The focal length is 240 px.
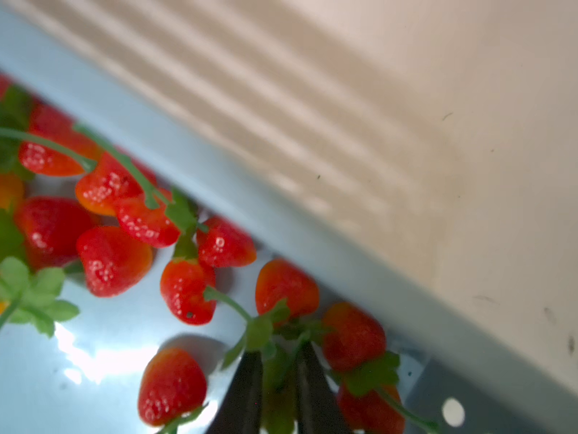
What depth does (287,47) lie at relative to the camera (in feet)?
0.376

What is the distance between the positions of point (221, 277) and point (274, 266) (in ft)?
0.081

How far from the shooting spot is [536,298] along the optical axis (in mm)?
136

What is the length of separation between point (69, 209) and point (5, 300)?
0.107 feet

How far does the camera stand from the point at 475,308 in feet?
0.428

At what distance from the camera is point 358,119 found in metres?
0.121

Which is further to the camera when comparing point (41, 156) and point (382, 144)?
point (382, 144)

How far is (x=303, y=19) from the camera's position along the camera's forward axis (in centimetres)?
11.6

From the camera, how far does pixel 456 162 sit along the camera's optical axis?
0.425 ft

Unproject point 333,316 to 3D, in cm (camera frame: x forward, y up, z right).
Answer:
(10.5, -3.9, 1.8)

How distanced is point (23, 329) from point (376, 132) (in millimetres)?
175

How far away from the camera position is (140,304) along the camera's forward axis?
0.099 metres

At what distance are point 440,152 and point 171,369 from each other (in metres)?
0.154

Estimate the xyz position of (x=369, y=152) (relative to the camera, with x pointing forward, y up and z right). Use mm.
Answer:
(122, 29, 39)

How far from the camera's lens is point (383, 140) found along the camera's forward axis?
0.123 meters

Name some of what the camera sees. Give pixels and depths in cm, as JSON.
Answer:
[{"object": "strawberry", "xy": [285, 285], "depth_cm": 9.6}]

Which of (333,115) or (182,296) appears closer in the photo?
(182,296)

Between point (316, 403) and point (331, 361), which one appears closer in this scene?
point (316, 403)
